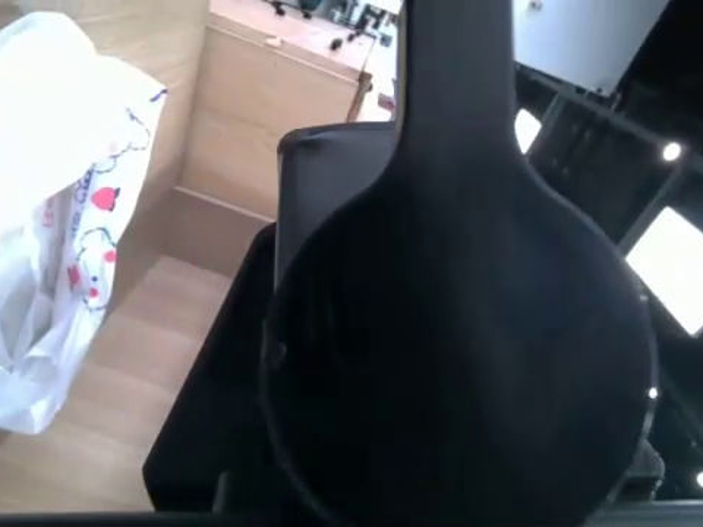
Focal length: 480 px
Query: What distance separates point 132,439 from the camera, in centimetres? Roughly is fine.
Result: 57 centimetres
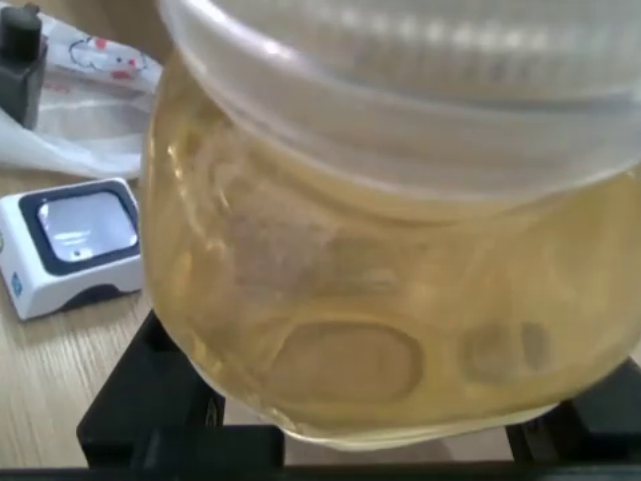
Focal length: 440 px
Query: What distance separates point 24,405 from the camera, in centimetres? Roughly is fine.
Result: 32 centimetres
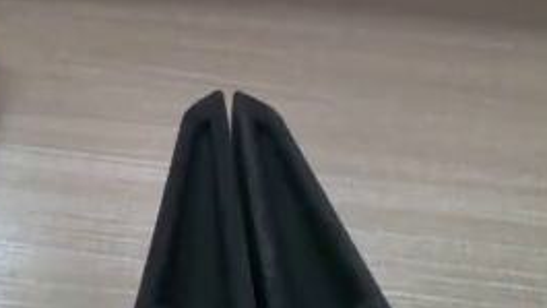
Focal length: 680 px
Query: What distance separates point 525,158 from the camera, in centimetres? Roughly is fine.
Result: 47 centimetres
